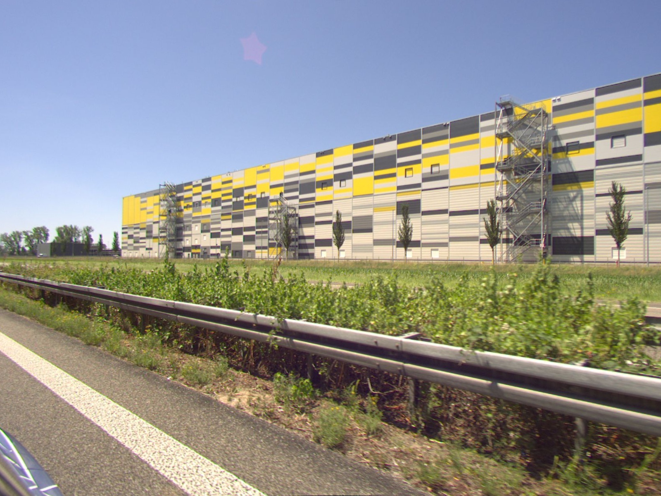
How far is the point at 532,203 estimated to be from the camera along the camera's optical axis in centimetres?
7151

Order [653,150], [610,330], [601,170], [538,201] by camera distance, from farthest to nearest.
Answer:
[538,201]
[601,170]
[653,150]
[610,330]

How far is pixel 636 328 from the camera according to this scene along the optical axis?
123 inches

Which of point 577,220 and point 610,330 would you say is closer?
point 610,330

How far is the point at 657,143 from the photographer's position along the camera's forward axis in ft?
197

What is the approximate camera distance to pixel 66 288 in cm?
1025

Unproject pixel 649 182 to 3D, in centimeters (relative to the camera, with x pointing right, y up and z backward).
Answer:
(4777, 948, -6027)

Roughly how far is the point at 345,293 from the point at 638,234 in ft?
236

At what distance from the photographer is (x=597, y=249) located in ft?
212

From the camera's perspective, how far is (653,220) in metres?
59.9

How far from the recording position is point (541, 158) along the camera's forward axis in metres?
70.8

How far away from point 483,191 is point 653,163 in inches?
1020

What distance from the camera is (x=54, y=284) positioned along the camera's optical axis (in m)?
10.8

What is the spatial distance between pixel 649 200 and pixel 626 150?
8296 millimetres

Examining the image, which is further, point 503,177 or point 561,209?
point 503,177

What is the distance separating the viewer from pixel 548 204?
229ft

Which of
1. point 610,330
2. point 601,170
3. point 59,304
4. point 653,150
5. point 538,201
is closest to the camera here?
point 610,330

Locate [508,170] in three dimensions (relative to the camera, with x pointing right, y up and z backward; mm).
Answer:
(32678, 13798, -74350)

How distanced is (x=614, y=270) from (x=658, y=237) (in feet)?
64.6

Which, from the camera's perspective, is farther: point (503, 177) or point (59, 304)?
point (503, 177)

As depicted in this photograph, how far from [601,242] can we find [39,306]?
73678 millimetres

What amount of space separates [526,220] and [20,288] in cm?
7339

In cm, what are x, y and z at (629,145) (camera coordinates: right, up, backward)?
(4625, 1540, -6223)
